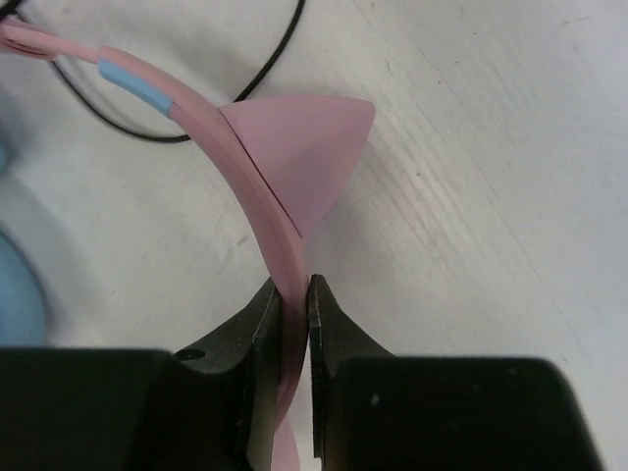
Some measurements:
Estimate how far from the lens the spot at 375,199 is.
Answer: The camera sees the spot at 375,199 at a depth of 159 millimeters.
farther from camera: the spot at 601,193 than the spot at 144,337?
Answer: no
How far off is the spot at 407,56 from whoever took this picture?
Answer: In camera coordinates, the spot at 407,56 has a depth of 144 millimeters.
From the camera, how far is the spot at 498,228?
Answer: The distance from the camera to the spot at 498,228 is 160 millimeters.
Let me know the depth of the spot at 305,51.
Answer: The camera is separated from the spot at 305,51 by 145 millimeters.
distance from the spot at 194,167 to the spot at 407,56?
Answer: The distance from the spot at 194,167 to the spot at 407,56 is 95 millimeters.
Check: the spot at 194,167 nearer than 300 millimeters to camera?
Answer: yes
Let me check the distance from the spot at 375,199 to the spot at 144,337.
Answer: The direct distance between the spot at 375,199 and the spot at 144,337 works out to 124 millimeters.
